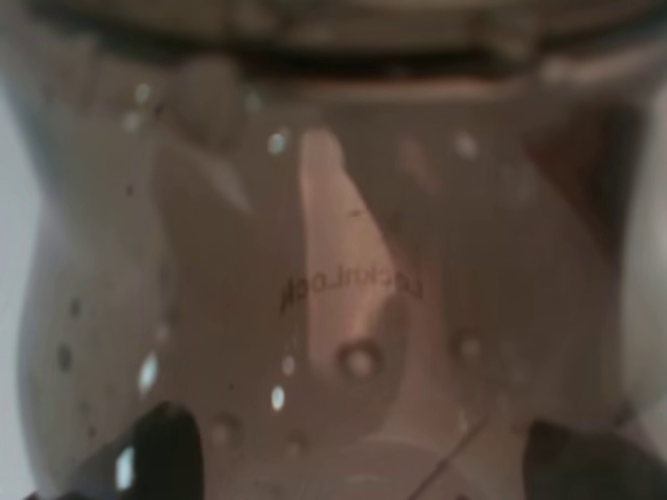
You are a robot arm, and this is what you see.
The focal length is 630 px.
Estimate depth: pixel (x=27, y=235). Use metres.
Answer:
0.254 metres.
